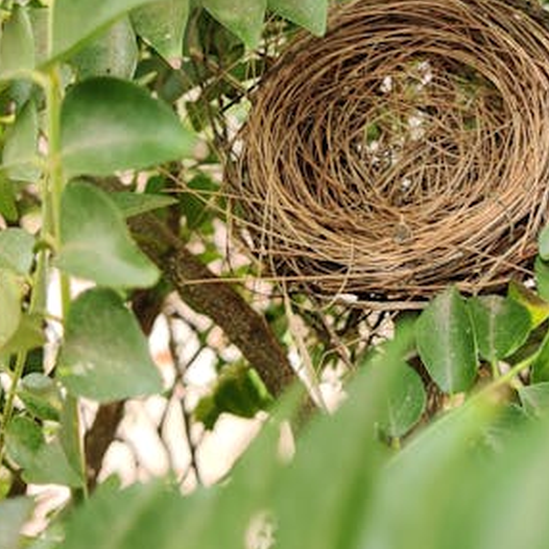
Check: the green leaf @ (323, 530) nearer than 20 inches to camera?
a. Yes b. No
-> a. Yes
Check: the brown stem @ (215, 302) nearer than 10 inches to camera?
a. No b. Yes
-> a. No
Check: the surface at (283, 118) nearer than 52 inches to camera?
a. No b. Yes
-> b. Yes
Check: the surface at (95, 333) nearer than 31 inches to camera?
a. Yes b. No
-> a. Yes
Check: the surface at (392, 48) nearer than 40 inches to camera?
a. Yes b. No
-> a. Yes
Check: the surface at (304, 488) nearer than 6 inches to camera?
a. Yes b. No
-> b. No
